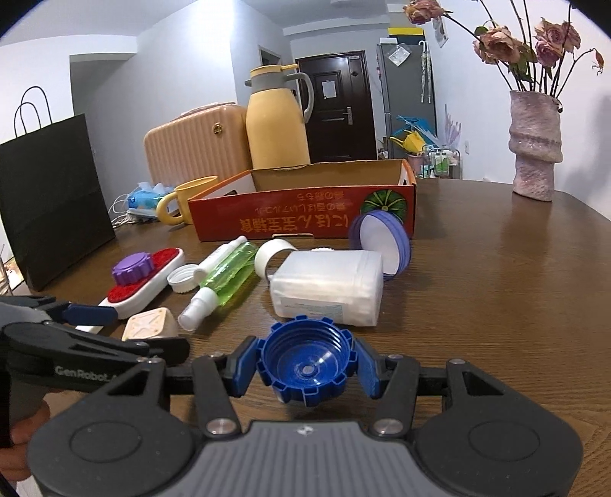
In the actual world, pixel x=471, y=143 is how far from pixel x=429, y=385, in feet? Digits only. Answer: 6.3
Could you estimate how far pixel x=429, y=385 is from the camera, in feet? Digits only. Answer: 0.3
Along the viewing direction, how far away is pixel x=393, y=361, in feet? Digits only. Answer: 0.3
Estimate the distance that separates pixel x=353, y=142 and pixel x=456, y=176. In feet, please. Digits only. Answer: 9.8
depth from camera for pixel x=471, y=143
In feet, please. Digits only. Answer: 4.8
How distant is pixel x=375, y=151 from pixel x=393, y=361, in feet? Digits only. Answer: 16.0
